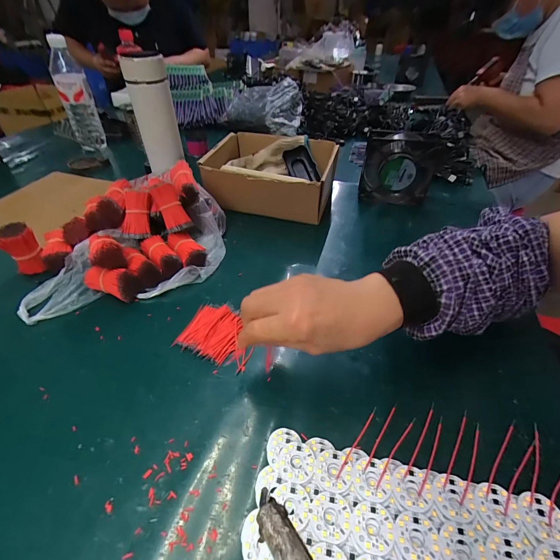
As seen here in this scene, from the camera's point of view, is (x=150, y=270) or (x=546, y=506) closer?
(x=546, y=506)

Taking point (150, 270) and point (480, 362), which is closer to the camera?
point (480, 362)

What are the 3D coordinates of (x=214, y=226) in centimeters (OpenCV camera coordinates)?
(-10.5, -8.5, 47.4)

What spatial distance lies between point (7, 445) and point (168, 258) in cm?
24.2

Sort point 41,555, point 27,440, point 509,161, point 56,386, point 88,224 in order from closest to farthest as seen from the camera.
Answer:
point 41,555
point 27,440
point 56,386
point 88,224
point 509,161

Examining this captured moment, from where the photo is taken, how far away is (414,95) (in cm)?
115.6

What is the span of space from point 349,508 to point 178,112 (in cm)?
98.6

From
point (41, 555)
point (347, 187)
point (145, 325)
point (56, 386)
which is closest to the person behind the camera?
point (41, 555)

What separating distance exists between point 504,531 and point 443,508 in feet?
0.136

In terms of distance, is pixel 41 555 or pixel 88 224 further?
pixel 88 224

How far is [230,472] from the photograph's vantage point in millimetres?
252

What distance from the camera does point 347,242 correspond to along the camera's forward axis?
50.0 centimetres

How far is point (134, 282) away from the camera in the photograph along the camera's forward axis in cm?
38.8

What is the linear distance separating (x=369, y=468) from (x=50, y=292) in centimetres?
42.8

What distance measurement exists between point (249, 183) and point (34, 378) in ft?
1.235

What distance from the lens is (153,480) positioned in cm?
24.7

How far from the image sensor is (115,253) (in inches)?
14.84

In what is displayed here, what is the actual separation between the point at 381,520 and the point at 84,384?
0.977ft

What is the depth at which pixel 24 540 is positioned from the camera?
0.716 ft

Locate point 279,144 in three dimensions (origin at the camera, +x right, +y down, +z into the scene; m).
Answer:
(-0.001, -0.261, 0.573)

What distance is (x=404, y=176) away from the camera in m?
0.526

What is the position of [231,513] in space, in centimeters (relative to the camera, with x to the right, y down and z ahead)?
(-3.8, 18.3, 23.3)

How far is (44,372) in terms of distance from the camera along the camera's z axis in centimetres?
31.5
